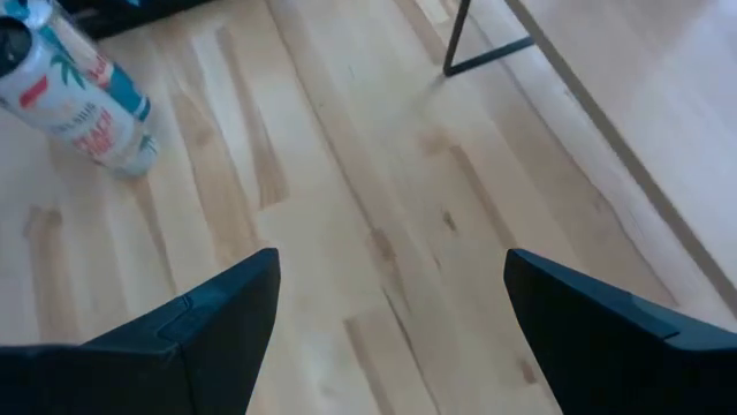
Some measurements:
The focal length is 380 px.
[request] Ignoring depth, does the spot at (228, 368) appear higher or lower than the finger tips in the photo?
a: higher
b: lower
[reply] b
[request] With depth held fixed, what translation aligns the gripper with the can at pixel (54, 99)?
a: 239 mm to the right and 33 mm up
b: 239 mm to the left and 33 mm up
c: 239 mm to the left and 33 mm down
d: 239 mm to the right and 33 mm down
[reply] b
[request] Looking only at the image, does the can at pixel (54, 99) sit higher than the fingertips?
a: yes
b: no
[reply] a
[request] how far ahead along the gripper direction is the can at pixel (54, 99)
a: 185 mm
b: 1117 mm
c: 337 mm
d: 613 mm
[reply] a
